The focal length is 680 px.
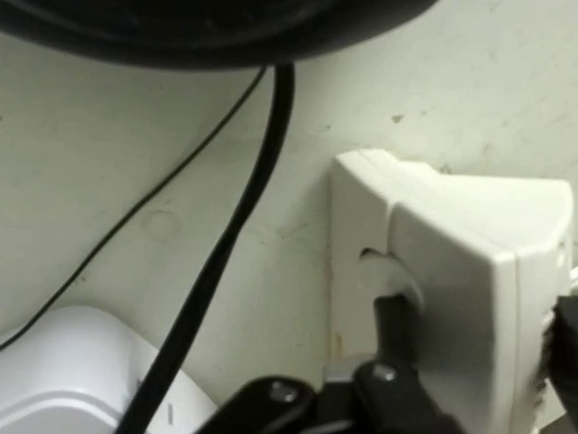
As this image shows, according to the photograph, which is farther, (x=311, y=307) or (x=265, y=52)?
(x=311, y=307)

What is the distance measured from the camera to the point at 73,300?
19.7cm

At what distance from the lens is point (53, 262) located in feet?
0.627

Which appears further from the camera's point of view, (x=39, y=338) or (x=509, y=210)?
(x=39, y=338)

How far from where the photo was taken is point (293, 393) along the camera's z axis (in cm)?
11.7

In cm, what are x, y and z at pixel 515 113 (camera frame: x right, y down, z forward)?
(6.5, -3.0, 19.1)

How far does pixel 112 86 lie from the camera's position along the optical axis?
0.563ft

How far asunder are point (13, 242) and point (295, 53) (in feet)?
0.326

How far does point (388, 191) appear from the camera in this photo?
0.165 m

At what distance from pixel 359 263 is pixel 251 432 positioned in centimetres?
7.9

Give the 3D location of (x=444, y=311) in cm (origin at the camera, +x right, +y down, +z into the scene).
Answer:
(3.6, 2.2, 15.0)

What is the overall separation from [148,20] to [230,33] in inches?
0.55

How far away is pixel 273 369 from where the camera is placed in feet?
0.726

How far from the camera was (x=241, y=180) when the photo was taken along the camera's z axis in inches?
7.40

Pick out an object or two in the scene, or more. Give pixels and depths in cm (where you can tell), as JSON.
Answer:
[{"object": "white alarm clock", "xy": [467, 271], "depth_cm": 14.2}, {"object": "black cable", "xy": [210, 280]}]

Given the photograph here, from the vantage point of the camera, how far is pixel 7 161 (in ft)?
0.580

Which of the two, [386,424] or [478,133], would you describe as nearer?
[386,424]
